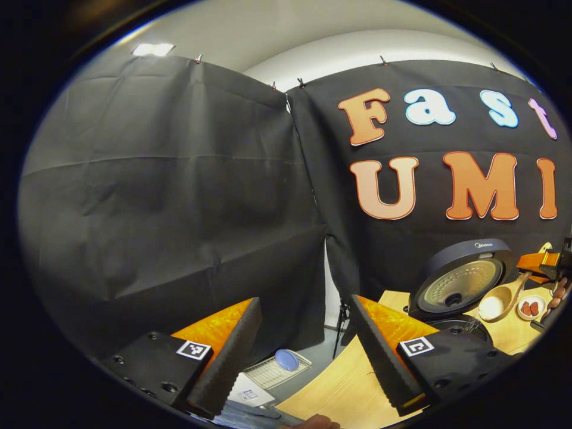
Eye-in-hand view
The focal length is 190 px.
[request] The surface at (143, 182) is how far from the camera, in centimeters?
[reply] 41.0
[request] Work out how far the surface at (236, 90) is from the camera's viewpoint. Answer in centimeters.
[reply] 70.3
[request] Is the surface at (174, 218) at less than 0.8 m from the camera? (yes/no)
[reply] yes
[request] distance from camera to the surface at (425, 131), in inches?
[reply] 22.5
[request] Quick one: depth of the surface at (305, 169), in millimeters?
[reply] 1061
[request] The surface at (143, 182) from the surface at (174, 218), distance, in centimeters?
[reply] 14.8
